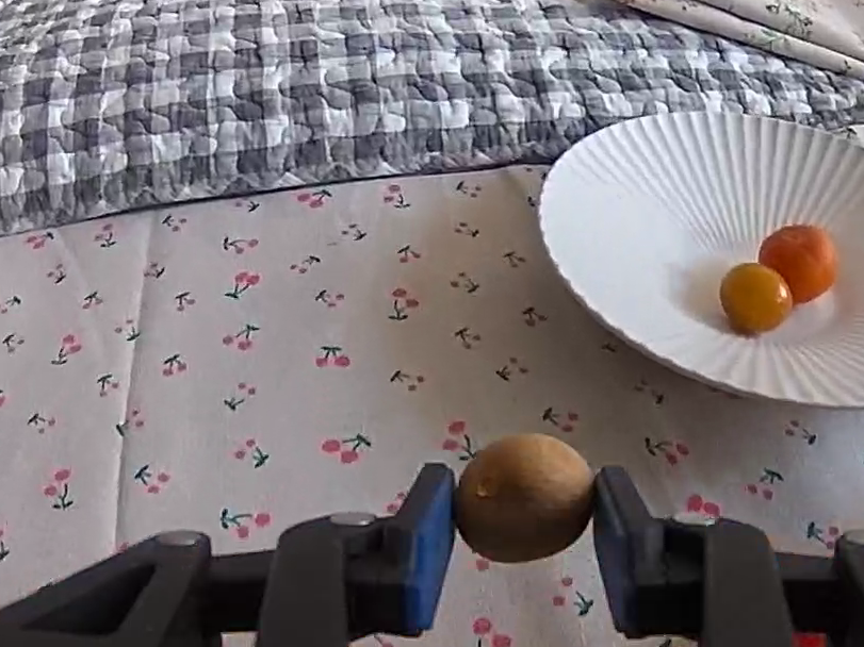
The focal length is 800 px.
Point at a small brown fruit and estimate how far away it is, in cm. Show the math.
Position in the image: (521, 501)
Edges: (523, 434), (523, 562)
Size in pixels = 562 - 434 = 128 px
Real size ~ 2.3 cm
Distance = focal length * real size / size in pixels = 800 * 2.3 / 128 = 14.4 cm
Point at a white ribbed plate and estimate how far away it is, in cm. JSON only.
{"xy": [656, 203], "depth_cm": 37.6}
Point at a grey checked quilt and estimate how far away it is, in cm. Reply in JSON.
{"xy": [207, 50], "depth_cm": 40.4}
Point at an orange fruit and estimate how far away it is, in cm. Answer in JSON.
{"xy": [799, 251], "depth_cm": 33.4}
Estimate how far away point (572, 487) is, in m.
0.14
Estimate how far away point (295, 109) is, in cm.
39.9
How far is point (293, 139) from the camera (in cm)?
39.6
